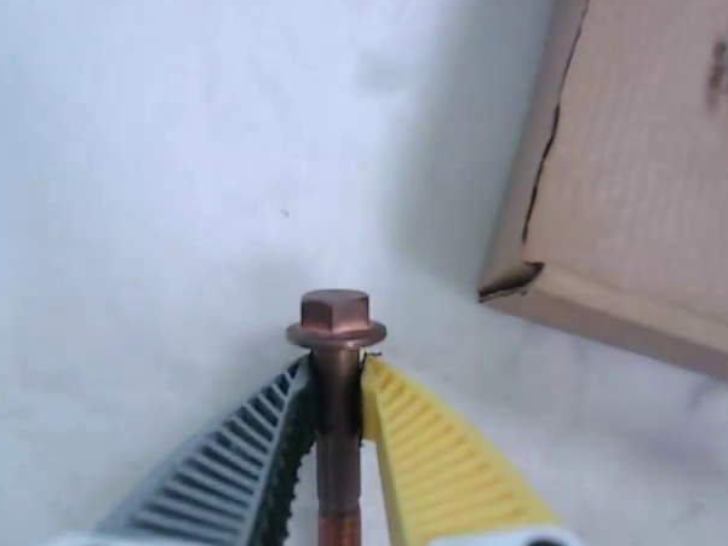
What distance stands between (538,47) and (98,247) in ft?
0.52

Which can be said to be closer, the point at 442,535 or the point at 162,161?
the point at 442,535

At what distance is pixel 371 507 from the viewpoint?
0.468 ft

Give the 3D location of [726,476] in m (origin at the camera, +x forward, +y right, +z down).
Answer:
(0.154, 0.102, 0.057)

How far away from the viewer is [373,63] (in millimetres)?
183

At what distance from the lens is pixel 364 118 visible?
0.18 meters

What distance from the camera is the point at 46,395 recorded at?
0.15 meters

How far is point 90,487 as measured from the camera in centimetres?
14.5

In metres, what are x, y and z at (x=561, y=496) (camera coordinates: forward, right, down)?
(0.151, 0.054, 0.062)

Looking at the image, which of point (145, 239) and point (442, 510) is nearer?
point (442, 510)

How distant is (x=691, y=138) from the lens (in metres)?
0.17

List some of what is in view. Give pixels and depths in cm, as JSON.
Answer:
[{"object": "copper bolt", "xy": [336, 316], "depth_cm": 12.0}]

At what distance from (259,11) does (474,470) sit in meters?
0.16

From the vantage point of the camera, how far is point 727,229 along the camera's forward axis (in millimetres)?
168

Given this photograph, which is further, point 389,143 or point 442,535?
point 389,143

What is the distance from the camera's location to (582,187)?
16.9 centimetres

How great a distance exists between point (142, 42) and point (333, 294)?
0.386ft

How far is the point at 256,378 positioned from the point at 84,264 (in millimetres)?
62
